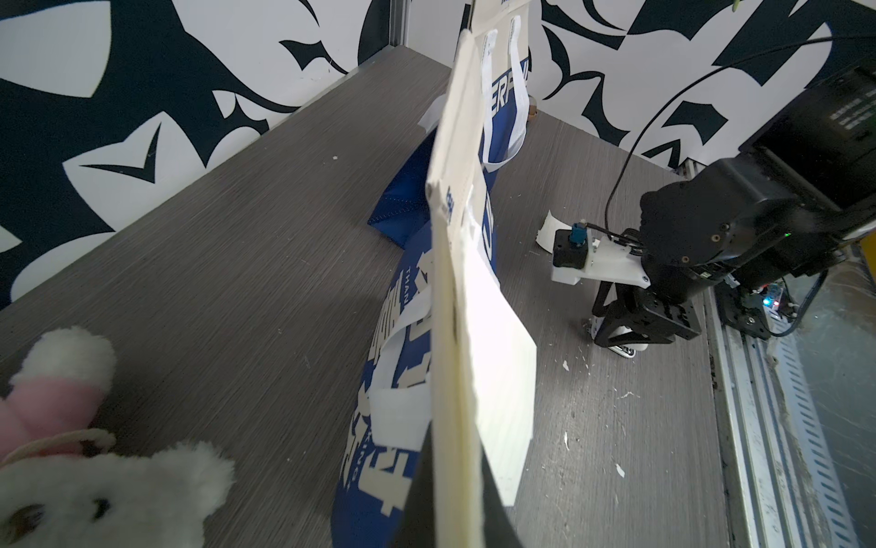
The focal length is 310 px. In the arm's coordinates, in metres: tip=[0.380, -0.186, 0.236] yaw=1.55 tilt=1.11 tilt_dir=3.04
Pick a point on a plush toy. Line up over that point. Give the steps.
Plush toy: at (94, 485)
Spot straight below the gripper: (404, 478)
Gap right in the image ≈ -0.182 m
Gap up in the image ≈ -0.008 m
Image right, in the arm's axes = (cos(yaw), sin(yaw)) = (cos(1.55), sin(1.55)) = (0.021, 1.000)
Image up, in the arm's axes = (-sin(yaw), cos(yaw)) = (-1.000, 0.021)
Move = gap right × image right + gap up × image up = -0.182 × (0.021, 1.000) + (-0.008) × (-1.000, 0.021) = (0.004, -0.182) m
New position = tip + move = (0.380, -0.186) + (0.004, -0.182) = (0.384, -0.368) m
Distance to move = √(0.004² + (-0.182)²) = 0.182 m
Lined up before moving (within 0.02 m)? 0.182 ≥ 0.02, so no
